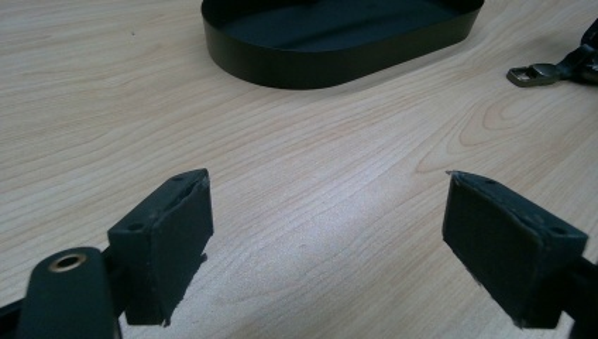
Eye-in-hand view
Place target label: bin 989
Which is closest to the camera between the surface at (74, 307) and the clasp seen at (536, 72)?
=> surface at (74, 307)
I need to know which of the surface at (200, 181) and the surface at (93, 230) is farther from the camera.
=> surface at (93, 230)
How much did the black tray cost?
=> The photo doesn't show what the tray cost, so I can't tell.
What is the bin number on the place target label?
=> 989
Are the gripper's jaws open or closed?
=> Open
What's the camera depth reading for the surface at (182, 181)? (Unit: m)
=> 0.087
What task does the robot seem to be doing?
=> Reaching over a table, gripper empty
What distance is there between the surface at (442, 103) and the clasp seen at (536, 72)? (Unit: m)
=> 0.104
